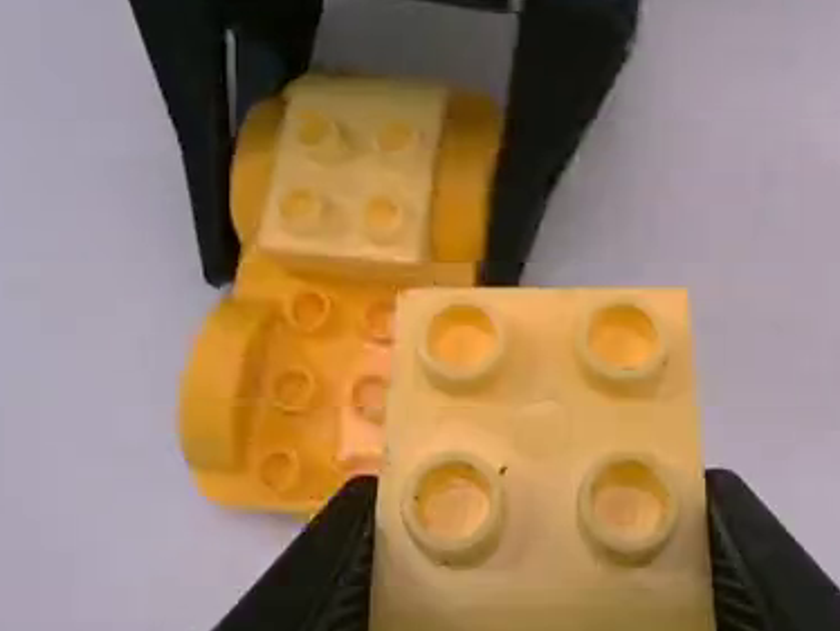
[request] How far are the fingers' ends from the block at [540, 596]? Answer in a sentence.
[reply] Measured at the fingertips, my distance to the block at [540, 596] is 1.4 cm.
